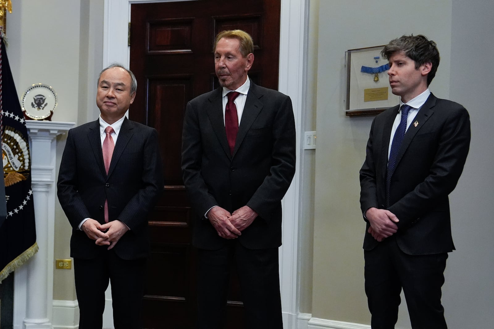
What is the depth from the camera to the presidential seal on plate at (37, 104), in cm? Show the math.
Edge pixels: (39, 83), (39, 120)
True size across the line of sight: about 26.7 cm
Size in pixels = 120 - 83 = 37 px
Focal length: about 510 px
Depth = focal length * true size / size in pixels = 510 * 26.7 / 37 = 368.0 cm
